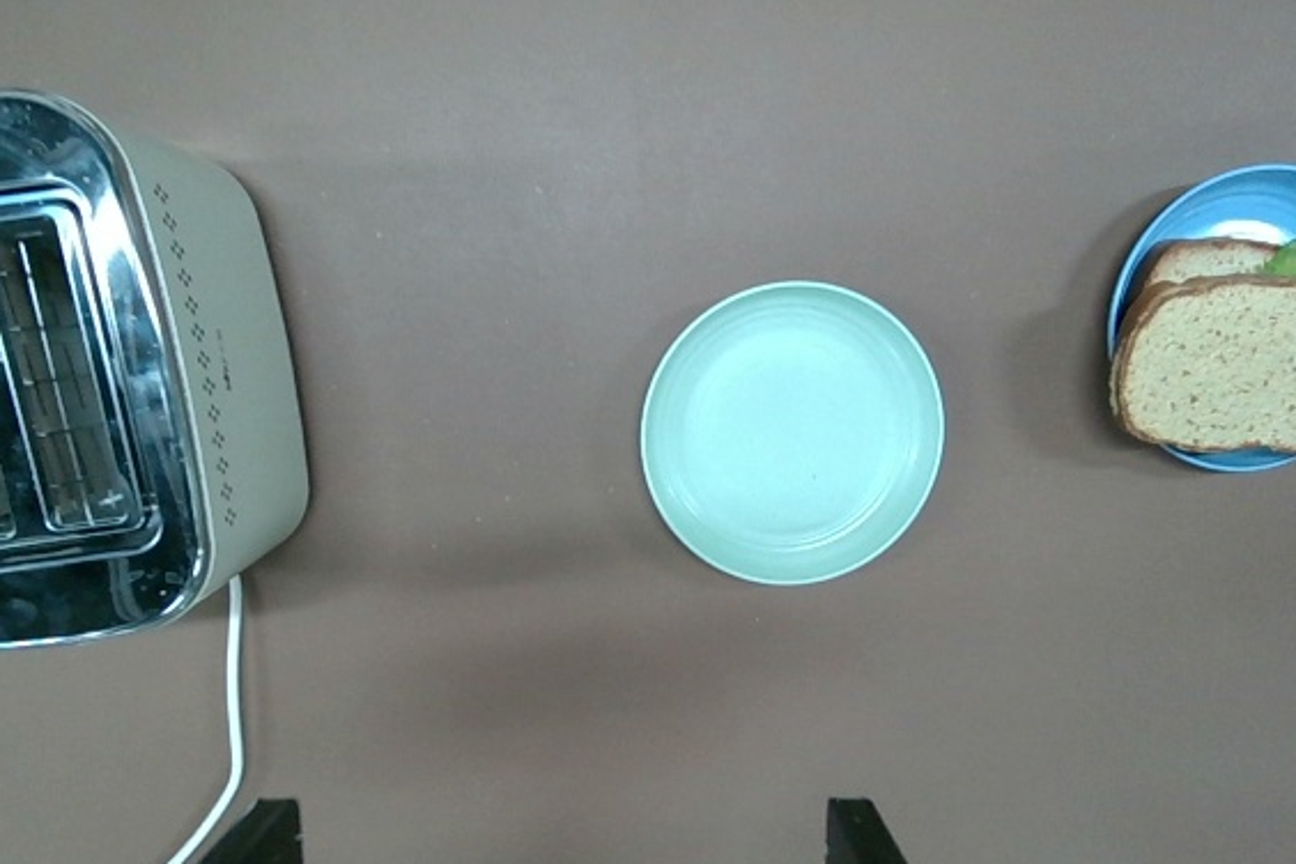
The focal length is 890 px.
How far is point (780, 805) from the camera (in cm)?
65.1
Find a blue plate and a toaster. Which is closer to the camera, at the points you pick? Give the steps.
Blue plate: pixel (791, 419), depth ≈ 59.6 cm
Toaster: pixel (93, 435), depth ≈ 42.5 cm
Comparison: 42.5 < 59.6
Closer to the camera: toaster
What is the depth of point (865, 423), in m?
0.597
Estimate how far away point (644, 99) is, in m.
0.561
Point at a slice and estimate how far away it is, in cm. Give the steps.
Position in the image: (1230, 361)
Edges: (1231, 276), (1231, 449)
Span in the image = 449 - 276 = 173 px
Physical span ≈ 11.1 cm
Depth = focal length * physical span / span in the image = 890 * 11.1 / 173 = 57.1 cm
